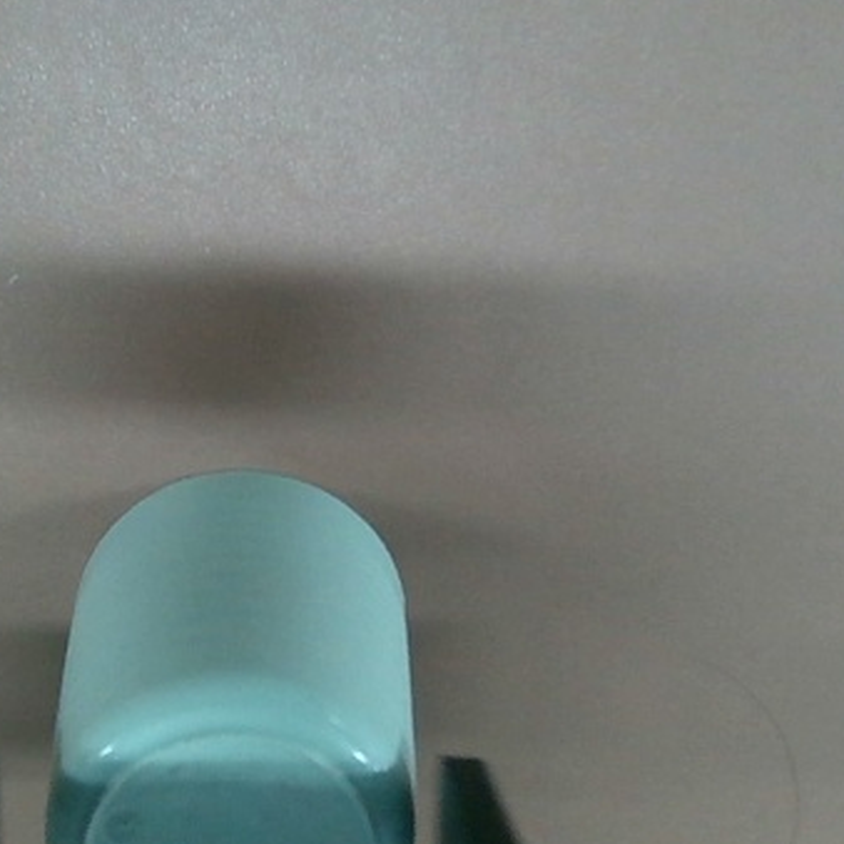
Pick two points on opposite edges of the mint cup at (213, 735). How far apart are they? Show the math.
True size: about 5.5 cm
Opposite edges: (56, 735), (414, 735)
Size in pixels = 414 - 56 = 358 px
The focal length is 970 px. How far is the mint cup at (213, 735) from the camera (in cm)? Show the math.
Distance from the camera = focal length * true size / size in pixels = 970 * 5.5 / 358 = 14.9 cm
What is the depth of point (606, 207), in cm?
20.1
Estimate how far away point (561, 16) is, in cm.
19.2
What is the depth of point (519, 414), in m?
0.211
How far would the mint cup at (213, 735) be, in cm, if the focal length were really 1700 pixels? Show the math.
Distance from the camera = focal length * true size / size in pixels = 1700 * 5.5 / 358 = 26.1 cm
